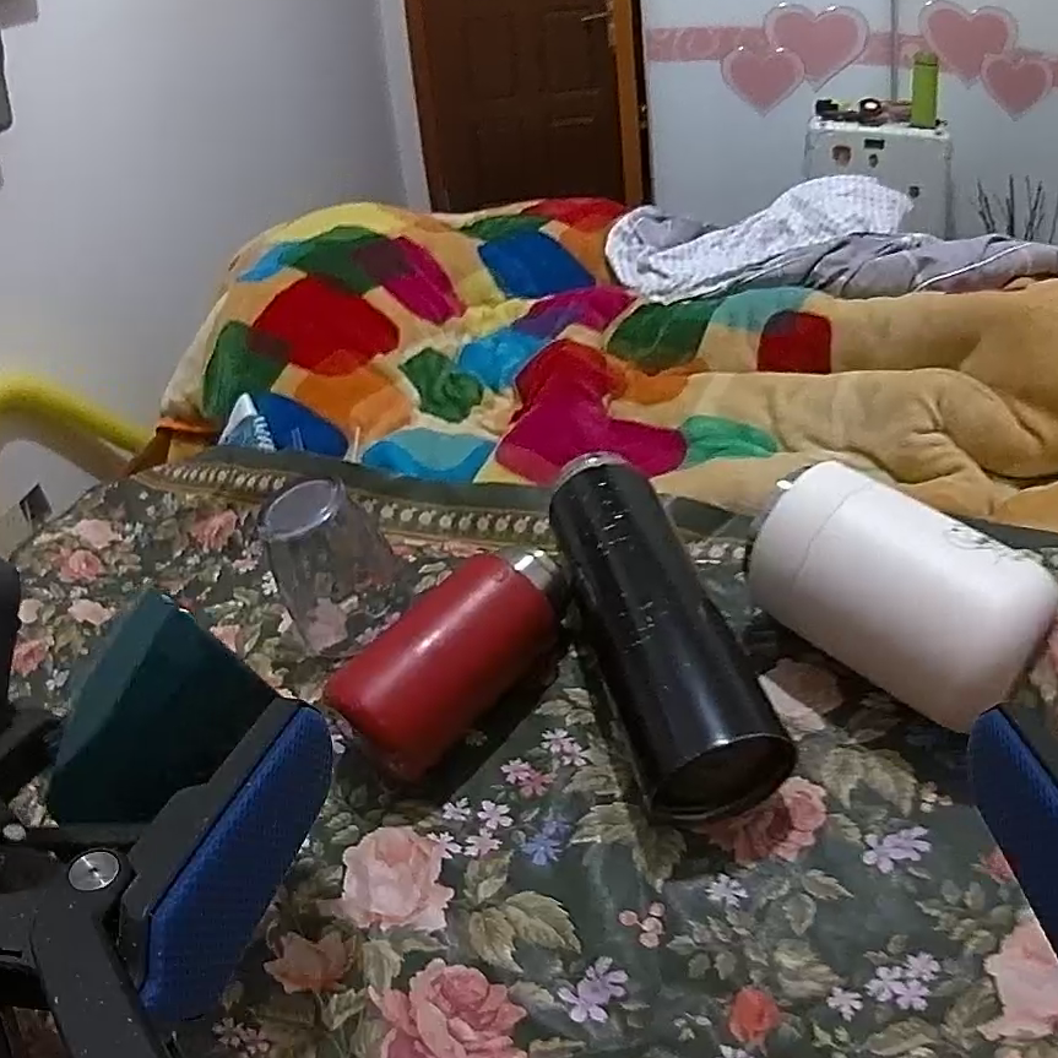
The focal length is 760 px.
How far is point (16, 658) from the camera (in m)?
0.416
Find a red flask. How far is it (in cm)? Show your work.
Position in the image: (435, 663)
Opposite edges: (413, 604), (500, 700)
Size in pixels = √((500 − 413)² + (700 − 604)²) = 130 px
Actual size ≈ 5.8 cm
Depth = focal length × actual size / size in pixels = 760 × 5.8 / 130 = 33.9 cm
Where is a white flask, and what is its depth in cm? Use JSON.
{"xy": [901, 608], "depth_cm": 30.0}
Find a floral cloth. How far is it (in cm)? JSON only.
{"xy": [619, 976], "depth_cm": 24.5}
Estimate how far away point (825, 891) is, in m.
0.266
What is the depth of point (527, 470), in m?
0.634
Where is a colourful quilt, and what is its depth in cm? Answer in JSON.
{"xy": [668, 351], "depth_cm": 81.8}
